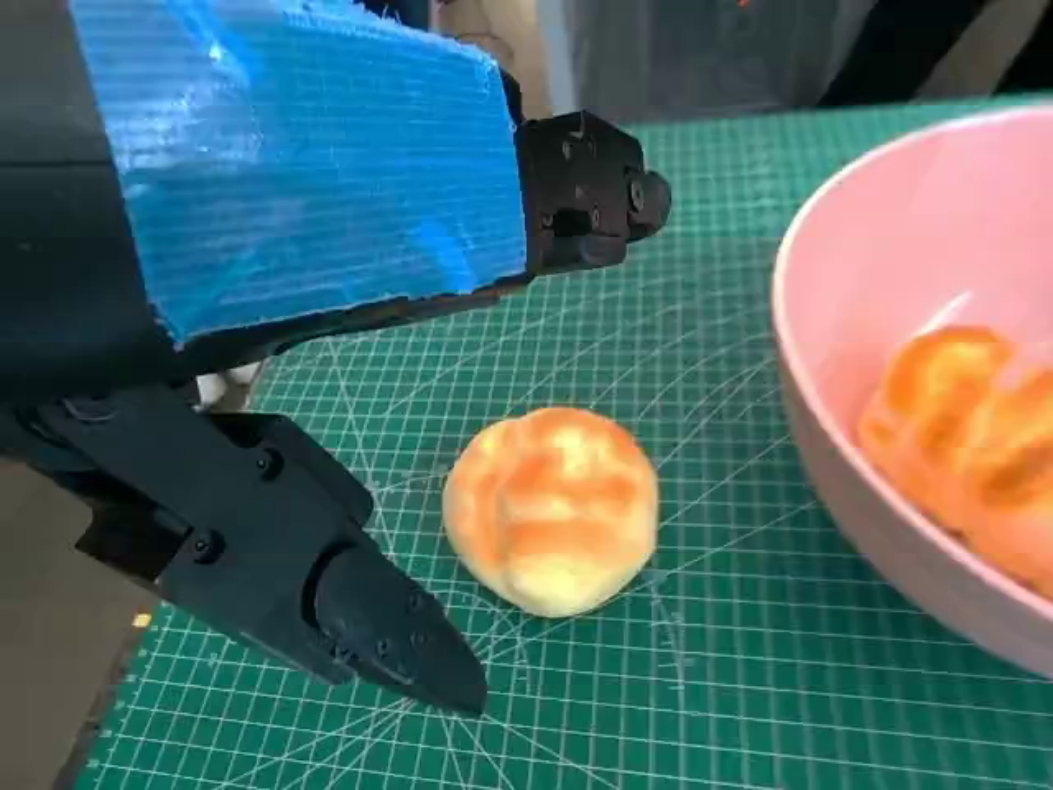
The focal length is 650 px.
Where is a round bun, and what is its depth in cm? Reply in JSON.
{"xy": [553, 511], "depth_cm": 20.8}
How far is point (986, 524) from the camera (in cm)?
19.2
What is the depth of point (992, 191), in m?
0.238
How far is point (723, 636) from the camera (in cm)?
22.7
